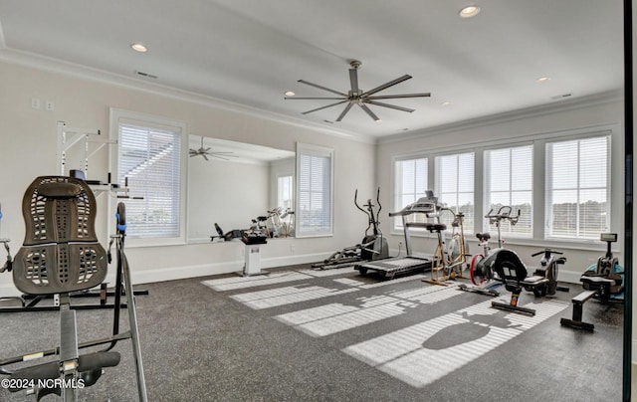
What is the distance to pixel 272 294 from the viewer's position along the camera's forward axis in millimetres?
4531

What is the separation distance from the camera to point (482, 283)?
17.2ft

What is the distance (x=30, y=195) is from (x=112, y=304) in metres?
2.66

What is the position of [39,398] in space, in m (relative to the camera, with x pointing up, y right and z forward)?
(-0.96, -1.36, 1.55)

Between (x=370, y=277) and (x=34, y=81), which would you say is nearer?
(x=34, y=81)

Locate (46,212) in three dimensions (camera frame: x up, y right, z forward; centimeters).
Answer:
(-6, -148, 174)

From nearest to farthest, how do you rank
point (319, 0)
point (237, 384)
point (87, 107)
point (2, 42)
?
point (237, 384) < point (319, 0) < point (2, 42) < point (87, 107)

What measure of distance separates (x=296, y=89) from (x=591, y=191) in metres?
5.27

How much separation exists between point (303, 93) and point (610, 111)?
5.07 meters

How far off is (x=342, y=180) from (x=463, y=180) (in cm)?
276

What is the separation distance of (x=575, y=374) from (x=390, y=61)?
375cm

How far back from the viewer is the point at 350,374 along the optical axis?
2338 millimetres

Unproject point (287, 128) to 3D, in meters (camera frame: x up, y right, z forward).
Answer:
(1.56, -0.68, 6.93)

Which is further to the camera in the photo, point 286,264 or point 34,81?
point 286,264

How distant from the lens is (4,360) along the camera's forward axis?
158 centimetres

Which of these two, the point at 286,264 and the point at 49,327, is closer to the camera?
the point at 49,327

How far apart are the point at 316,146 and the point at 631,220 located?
6481mm

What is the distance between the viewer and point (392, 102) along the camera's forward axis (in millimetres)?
5801

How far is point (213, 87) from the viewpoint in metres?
5.23

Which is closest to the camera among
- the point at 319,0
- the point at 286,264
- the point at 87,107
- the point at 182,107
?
the point at 319,0

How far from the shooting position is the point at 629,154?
1.19 m

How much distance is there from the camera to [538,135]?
6.00m

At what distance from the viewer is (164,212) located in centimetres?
532
